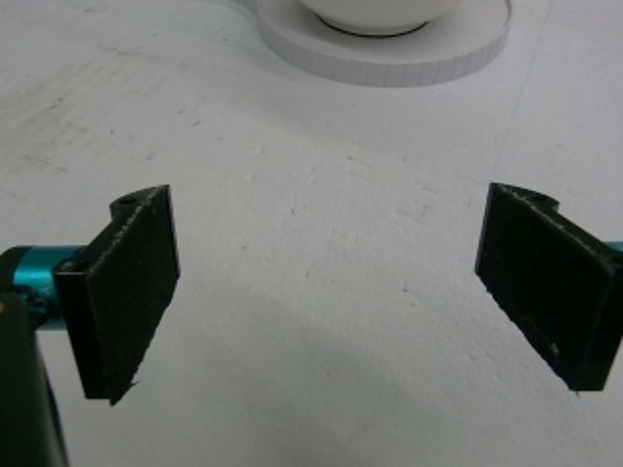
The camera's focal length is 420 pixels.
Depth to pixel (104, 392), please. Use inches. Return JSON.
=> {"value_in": 2.9}
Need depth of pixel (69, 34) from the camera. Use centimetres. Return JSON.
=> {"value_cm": 28.2}
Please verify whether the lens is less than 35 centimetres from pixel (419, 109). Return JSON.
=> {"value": true}
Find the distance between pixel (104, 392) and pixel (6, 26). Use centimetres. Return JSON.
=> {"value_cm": 33.1}
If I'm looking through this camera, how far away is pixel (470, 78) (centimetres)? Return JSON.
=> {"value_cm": 24.7}
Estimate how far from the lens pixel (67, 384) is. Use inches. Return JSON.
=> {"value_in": 5.4}
